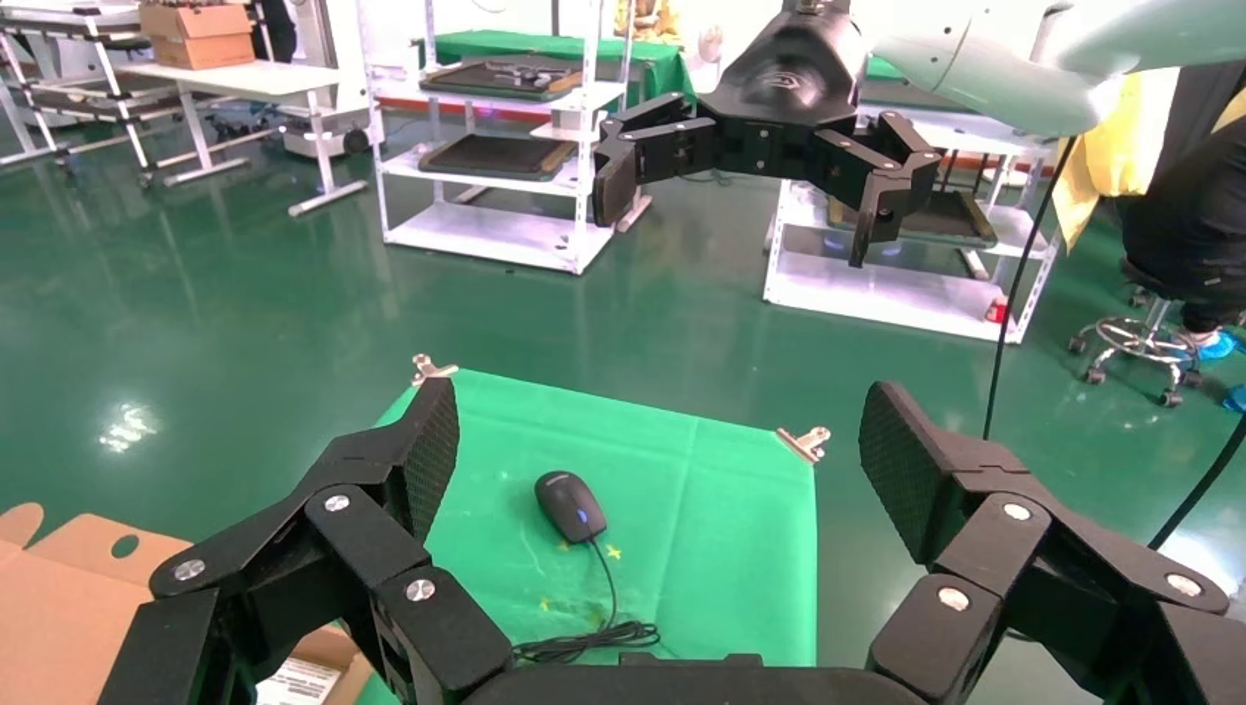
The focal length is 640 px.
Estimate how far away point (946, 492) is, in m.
0.120
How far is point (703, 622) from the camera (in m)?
0.630
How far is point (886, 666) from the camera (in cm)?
7.4
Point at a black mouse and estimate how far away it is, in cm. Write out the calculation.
Pixel: (564, 495)
Edges: (550, 518), (589, 492)
Size in the image = √((589 − 550)² + (518 − 492)²) = 47 px
True size ≈ 5.2 cm
Distance from the camera = focal length × true size ÷ size in the image = 640 × 5.2 ÷ 47 = 70.8 cm
